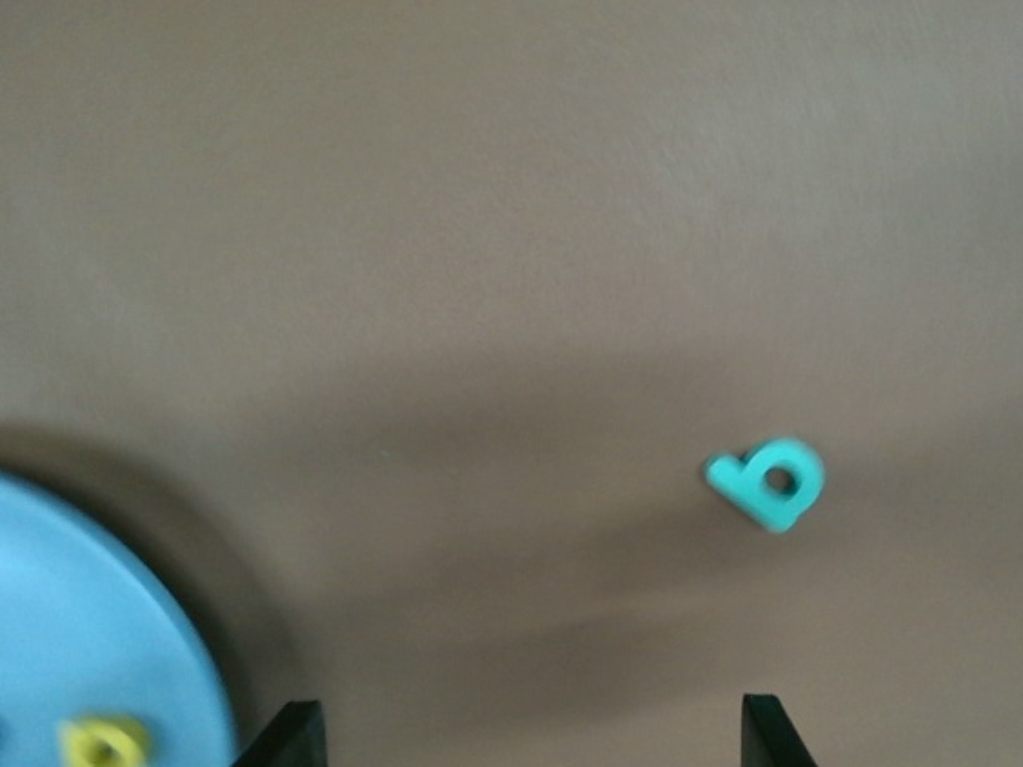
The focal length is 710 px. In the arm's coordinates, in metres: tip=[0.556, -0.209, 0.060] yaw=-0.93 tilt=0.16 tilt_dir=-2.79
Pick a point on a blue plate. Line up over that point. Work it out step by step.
Blue plate: at (93, 640)
Where the gripper would land: (559, 586)
Gap right in the picture ≈ -0.157 m
Gap up in the picture ≈ -0.018 m
Picture right, in the arm's axes = (cos(yaw), sin(yaw)) = (cos(-0.93), sin(-0.93)) = (0.598, -0.802)
Picture up, in the arm's axes = (-sin(yaw), cos(yaw)) = (0.802, 0.598)
Move = gap right * picture right + gap up * picture up = -0.157 * (0.598, -0.802) + (-0.018) * (0.802, 0.598) = (-0.108, 0.115) m
New position = tip + move = (0.556, -0.209) + (-0.108, 0.115) = (0.448, -0.094) m
Distance to move = sqrt((-0.108)^2 + 0.115^2) = 0.158 m
Lined up before the move (within 0.02 m)? 0.158 >= 0.02, so no
